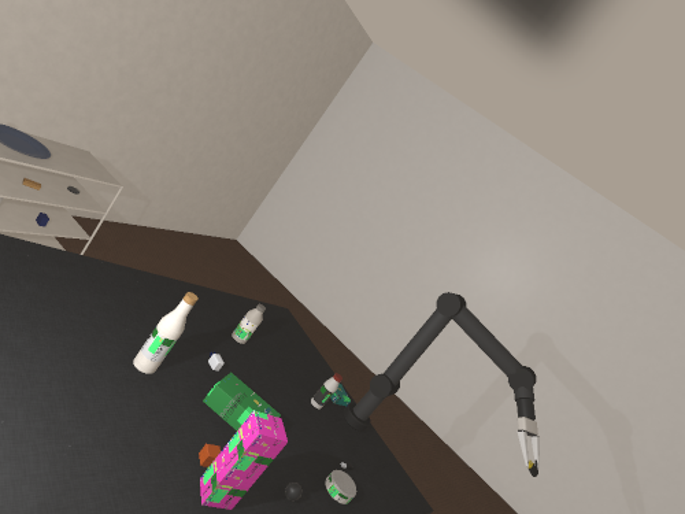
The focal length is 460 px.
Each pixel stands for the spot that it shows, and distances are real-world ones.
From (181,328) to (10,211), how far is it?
4.733ft

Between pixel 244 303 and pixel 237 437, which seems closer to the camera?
pixel 237 437

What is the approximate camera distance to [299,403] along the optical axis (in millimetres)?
1471

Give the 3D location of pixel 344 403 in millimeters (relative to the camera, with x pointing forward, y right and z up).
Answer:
(1642, 7, -527)

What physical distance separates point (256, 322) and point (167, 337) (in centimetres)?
44.7

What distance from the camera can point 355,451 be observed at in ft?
4.741

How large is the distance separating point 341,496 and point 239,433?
0.419 metres

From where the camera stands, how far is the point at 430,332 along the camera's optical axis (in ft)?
4.886

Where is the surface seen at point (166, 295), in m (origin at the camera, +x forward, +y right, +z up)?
(1.507, -0.577, -0.126)

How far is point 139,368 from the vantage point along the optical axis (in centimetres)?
113.1

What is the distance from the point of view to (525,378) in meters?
1.433

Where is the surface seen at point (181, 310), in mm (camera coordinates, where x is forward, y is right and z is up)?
(1107, -388, -129)

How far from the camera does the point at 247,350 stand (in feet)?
5.062

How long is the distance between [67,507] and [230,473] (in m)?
0.279

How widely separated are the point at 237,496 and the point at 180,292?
0.814 metres

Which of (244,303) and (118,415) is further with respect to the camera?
(244,303)

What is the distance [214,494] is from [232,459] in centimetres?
8.4

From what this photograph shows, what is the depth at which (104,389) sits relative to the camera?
101.1cm

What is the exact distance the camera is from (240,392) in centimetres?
121.0

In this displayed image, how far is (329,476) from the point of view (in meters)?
1.220
